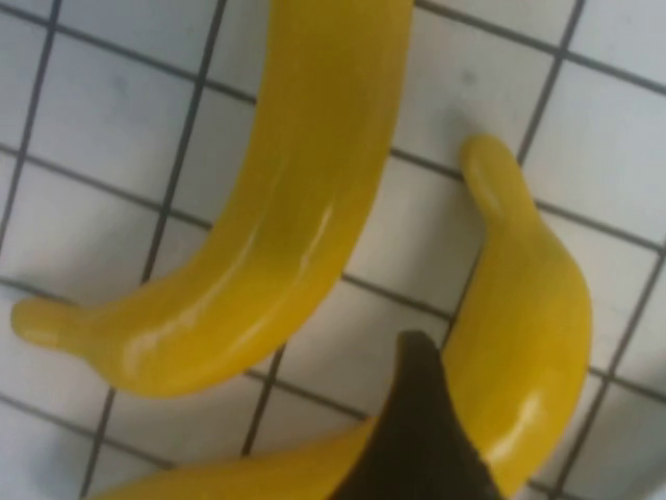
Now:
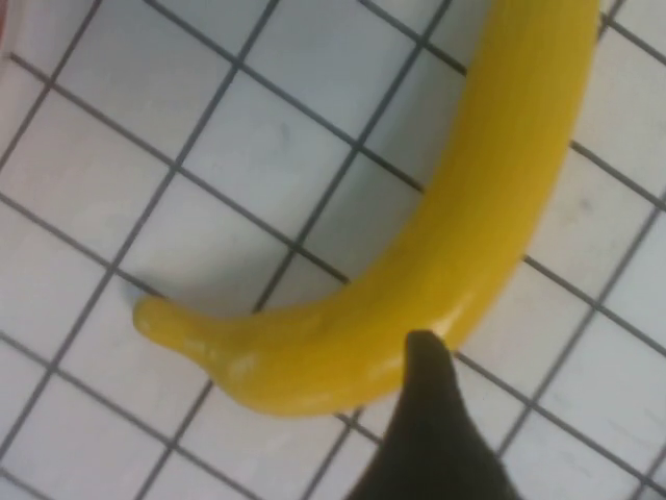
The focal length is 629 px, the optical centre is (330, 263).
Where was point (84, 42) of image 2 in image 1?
out of view
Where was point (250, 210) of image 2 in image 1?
[108, 182]
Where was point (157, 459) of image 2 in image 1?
[90, 456]
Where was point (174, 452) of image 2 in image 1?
[103, 445]
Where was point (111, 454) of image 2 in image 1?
[48, 460]
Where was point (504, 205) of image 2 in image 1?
[343, 108]
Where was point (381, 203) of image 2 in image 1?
[242, 139]
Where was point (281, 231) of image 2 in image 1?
[147, 196]
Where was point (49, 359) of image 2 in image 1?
out of view
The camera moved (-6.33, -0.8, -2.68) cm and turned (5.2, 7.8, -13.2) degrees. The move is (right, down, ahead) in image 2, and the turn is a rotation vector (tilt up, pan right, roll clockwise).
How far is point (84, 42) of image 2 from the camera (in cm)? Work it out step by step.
Same point in image 1: out of view, so can't triangulate
Depth ≈ 21.9 cm
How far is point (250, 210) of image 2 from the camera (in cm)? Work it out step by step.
Same point in image 1: (108, 182)
Lens distortion: small
With the camera's turn undone = (108, 182) rotated by (-5.2, -7.8, 13.2) degrees = (30, 175)
Shift in x = 30 − 250 = -220 px
Pixels from centre = 30 − 330 = -300 px
Depth = (focal length × move right − pixels from centre × move ahead) ÷ shift = (629 × (-6.33) − (-300) × (-2.68)) ÷ (-220) = (-3981.57 − 804) ÷ (-220) = -4785.57 ÷ (-220) = 21.8 cm
